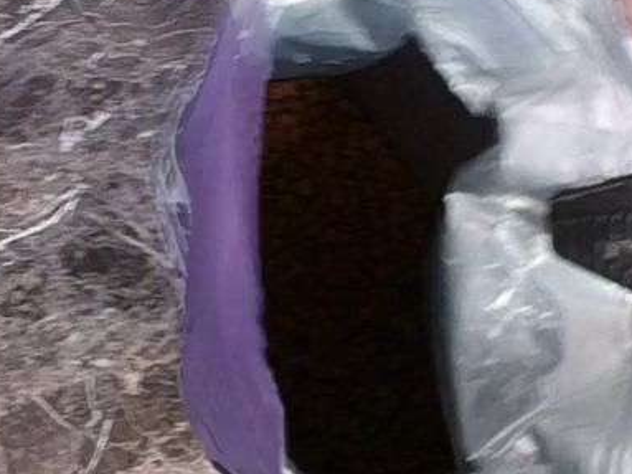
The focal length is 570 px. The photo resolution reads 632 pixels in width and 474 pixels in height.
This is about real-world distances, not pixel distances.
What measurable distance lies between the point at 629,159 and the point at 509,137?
0.03 m

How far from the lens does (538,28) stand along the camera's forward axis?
12.3cm

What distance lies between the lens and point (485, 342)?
0.13 m

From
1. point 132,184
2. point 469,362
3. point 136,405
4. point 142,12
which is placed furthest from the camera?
point 142,12

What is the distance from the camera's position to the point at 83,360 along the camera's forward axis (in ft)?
1.22

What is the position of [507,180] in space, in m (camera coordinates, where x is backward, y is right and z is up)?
(-0.131, 0.046, 0.013)

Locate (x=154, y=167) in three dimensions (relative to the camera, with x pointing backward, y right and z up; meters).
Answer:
(-0.401, -0.118, 0.050)

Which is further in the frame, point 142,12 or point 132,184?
point 142,12

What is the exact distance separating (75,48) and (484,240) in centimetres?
39.6

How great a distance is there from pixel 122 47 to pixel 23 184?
0.13 metres

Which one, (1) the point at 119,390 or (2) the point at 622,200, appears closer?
(2) the point at 622,200

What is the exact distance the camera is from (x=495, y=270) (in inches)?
5.30

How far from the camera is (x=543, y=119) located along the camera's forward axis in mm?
126

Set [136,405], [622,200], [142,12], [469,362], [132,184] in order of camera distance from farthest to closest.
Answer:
[142,12], [132,184], [136,405], [469,362], [622,200]

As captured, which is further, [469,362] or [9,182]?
[9,182]

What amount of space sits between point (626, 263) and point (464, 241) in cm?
4.0

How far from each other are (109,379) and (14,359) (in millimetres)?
76

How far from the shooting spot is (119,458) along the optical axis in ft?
1.18

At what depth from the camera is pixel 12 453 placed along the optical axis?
1.158 ft

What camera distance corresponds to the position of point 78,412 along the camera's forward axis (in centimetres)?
36.4

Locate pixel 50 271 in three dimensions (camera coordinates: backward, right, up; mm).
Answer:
(-380, -192, -26)

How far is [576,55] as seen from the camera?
12.1cm

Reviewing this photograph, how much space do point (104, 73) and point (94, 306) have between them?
0.592 ft
